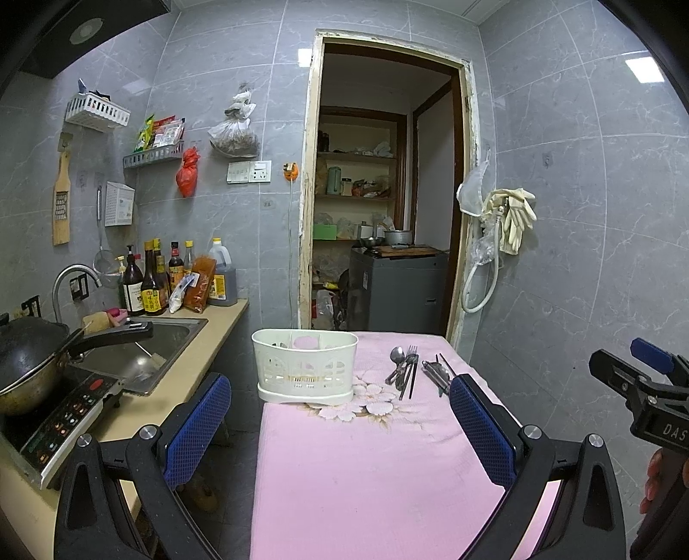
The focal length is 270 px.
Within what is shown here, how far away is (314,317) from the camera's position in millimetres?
1937

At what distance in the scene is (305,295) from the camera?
1044mm

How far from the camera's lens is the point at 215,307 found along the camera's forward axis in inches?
34.99

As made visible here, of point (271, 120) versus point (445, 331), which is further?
point (445, 331)

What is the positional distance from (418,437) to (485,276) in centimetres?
92.9

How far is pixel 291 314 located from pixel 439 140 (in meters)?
1.493

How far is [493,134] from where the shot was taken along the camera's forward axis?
0.881m

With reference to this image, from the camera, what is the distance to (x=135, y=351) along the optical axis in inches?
26.41

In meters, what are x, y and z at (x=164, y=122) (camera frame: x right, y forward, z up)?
(-0.710, 0.707, 0.716)

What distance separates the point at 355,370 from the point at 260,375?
0.714 feet

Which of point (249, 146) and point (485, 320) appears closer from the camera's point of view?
point (249, 146)

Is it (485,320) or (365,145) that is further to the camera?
(365,145)

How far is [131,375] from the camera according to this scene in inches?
24.89

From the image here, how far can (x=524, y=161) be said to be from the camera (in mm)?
748

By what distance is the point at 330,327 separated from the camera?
2006 millimetres

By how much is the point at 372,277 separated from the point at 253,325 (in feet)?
2.225

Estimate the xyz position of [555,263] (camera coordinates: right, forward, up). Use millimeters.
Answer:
(728, 674, 125)

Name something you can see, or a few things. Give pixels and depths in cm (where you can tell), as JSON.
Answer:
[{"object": "sink", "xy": [142, 353], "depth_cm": 67.5}, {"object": "doorway", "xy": [383, 194], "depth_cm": 217.2}, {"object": "metal peeler", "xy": [435, 373], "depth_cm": 54.7}, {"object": "wok", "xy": [26, 358]}, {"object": "pink flowered cloth", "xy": [366, 465], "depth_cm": 33.1}, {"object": "hose", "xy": [496, 250], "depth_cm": 89.6}]
